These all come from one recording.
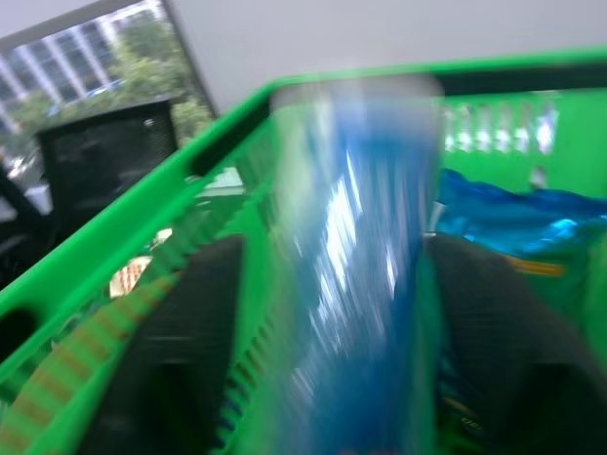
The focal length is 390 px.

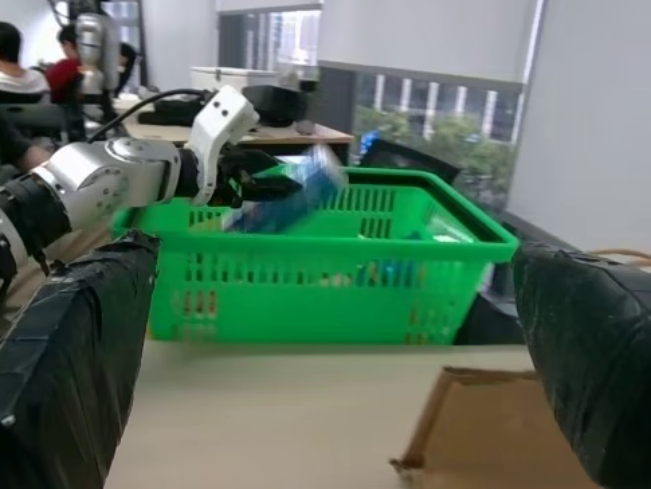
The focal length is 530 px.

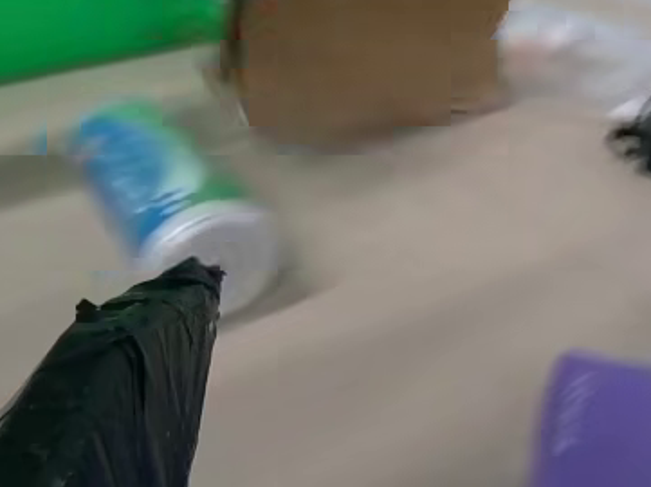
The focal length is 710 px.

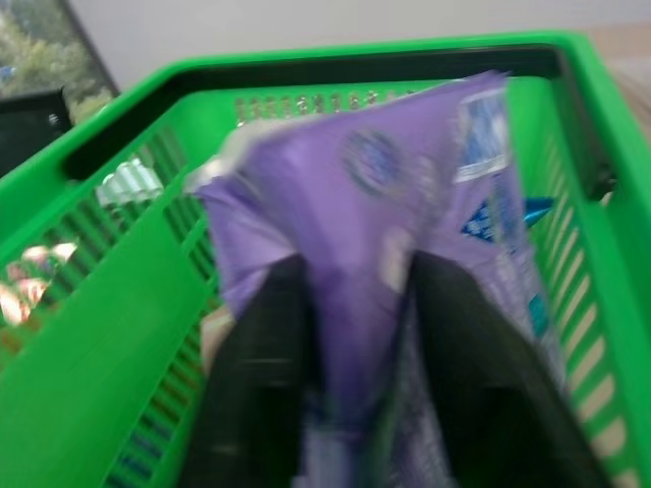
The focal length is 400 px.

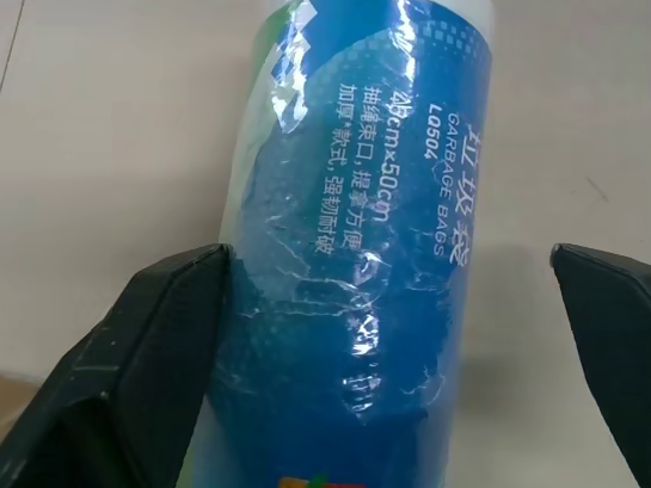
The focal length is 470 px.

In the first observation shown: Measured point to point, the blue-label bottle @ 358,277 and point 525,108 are 189 millimetres apart.
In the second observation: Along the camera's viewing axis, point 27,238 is 355 millimetres out.
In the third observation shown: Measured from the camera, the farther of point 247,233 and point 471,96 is point 471,96.
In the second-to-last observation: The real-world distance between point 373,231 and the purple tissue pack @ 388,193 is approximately 12 millimetres.
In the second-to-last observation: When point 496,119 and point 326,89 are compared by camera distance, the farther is point 326,89.
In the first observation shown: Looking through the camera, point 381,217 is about 104 millimetres away.
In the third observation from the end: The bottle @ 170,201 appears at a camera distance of 284 millimetres.
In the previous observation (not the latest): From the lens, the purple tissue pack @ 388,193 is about 90 millimetres away.
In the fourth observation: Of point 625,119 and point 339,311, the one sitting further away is point 625,119.
